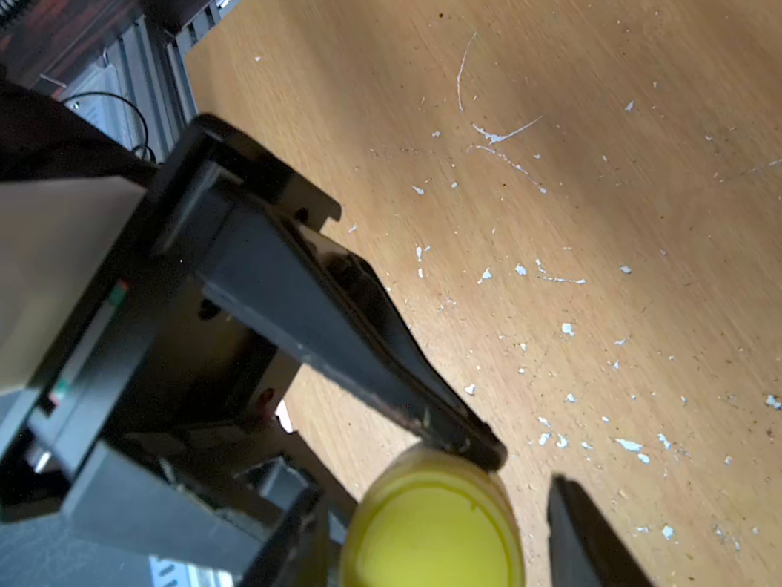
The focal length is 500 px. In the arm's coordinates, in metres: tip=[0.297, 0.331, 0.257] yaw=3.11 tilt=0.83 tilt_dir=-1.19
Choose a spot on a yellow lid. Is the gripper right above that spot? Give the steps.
Yellow lid: pixel (434, 573)
Going straight down, the gripper lands at: (428, 511)
Offset right in the picture ≈ 0.004 m
Offset up in the picture ≈ -0.008 m
Picture right, in the arm's axes = (cos(yaw), sin(yaw)) = (cos(3.11), sin(3.11)) = (-1.000, 0.032)
Picture up, in the arm's axes = (-sin(yaw), cos(yaw)) = (-0.032, -1.000)
Move = offset right × picture right + offset up × picture up = 0.004 × (-1.000, 0.032) + (-0.008) × (-0.032, -1.000) = (-0.004, 0.008) m
Goal = tip + move = (0.297, 0.331) + (-0.004, 0.008) = (0.293, 0.339) m
Length of the move = √((-0.004)² + 0.008²) = 0.009 m
Lined up (within 0.02 m)? 0.009 < 0.02, so yes
